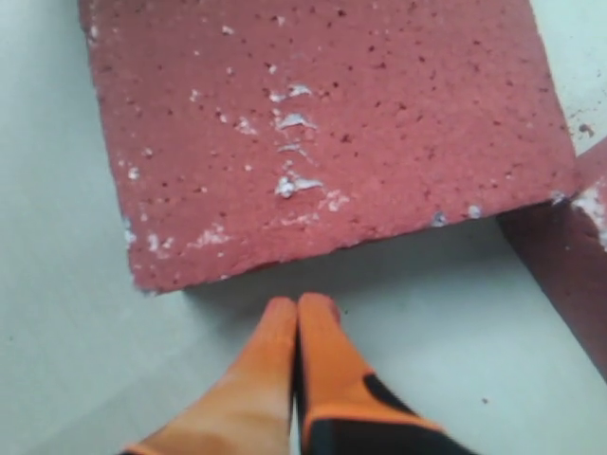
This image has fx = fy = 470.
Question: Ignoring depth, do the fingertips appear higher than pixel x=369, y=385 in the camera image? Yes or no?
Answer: Yes.

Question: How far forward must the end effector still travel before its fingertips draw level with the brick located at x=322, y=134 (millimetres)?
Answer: 13

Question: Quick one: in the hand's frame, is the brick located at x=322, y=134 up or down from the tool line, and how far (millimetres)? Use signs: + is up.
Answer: 49

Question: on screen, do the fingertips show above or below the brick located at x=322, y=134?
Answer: Below.

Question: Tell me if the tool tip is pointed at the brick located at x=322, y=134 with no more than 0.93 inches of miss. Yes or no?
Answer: No.

